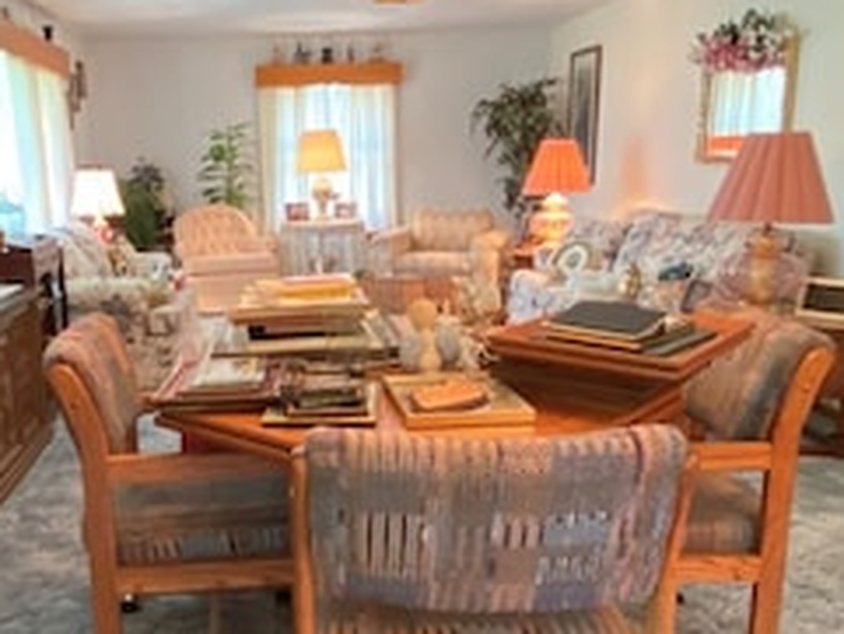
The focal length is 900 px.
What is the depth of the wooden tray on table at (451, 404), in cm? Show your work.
Opposite edges: (389, 400), (527, 401)
Real span ≈ 26.2 cm
Span in the image = √((527 - 389)² + (401 - 400)²) = 138 px
Distance from the camera = focal length · real span / span in the image = 900 · 26.2 / 138 = 170.9 cm
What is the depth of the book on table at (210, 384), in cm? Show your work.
Opposite edges: (159, 390), (275, 387)
Real span ≈ 23.7 cm
Span in the image = √((275 - 159)² + (390 - 387)²) = 116 px
Distance from the camera = focal length · real span / span in the image = 900 · 23.7 / 116 = 183.9 cm
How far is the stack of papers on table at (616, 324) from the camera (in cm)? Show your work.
Opposite edges: (552, 313), (704, 338)
Real span ≈ 32.0 cm
Span in the image = √((704 - 552)² + (338 - 313)²) = 154 px
Distance from the camera = focal length · real span / span in the image = 900 · 32.0 / 154 = 187.0 cm
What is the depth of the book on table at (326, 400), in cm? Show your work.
Opposite edges: (266, 404), (375, 404)
Real span ≈ 21.0 cm
Span in the image = 375 - 266 = 109 px
Distance from the camera = focal length · real span / span in the image = 900 · 21.0 / 109 = 173.4 cm
